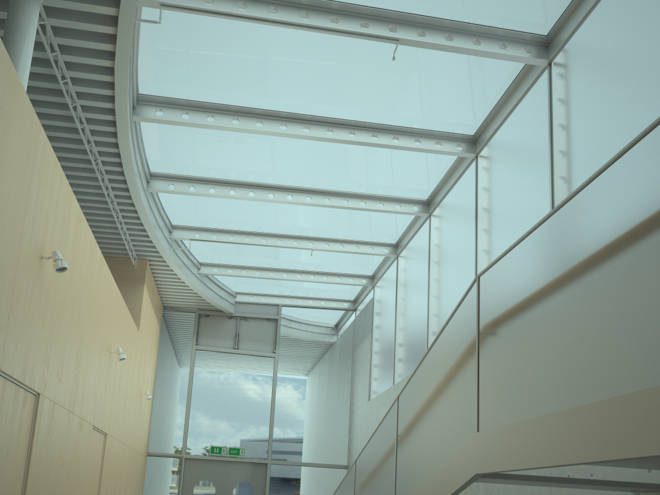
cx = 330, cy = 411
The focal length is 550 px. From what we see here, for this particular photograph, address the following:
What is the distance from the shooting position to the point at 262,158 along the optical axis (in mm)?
7882

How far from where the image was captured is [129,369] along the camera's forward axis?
30.8 ft

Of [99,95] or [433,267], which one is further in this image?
[433,267]

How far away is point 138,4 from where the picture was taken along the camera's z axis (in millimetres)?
5032

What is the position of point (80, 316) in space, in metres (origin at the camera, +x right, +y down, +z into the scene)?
(-2.77, -1.05, 6.06)

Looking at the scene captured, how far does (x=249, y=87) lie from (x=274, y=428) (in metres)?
8.00

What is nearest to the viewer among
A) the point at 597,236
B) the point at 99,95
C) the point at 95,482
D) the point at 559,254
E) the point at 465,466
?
the point at 597,236

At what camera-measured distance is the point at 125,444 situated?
9550 mm

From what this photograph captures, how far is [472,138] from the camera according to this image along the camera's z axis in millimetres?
7446

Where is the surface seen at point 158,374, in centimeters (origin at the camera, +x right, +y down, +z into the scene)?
(-402, -88, 1287)

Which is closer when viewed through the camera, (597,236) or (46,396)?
(597,236)

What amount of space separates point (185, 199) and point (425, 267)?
13.5 ft

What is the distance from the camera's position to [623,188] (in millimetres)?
2202

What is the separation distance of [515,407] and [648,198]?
1150 mm

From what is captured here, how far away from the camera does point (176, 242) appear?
408 inches

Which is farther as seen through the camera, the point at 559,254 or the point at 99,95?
the point at 99,95

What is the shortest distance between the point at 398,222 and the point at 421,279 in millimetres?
1341

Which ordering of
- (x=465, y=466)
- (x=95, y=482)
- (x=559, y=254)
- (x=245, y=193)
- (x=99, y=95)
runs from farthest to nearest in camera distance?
(x=245, y=193) > (x=95, y=482) > (x=99, y=95) > (x=465, y=466) > (x=559, y=254)

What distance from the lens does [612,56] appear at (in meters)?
4.81

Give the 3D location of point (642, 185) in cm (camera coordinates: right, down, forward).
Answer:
(120, -86, 210)

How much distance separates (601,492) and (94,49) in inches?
244

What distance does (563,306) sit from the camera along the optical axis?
254cm

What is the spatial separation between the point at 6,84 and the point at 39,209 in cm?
101
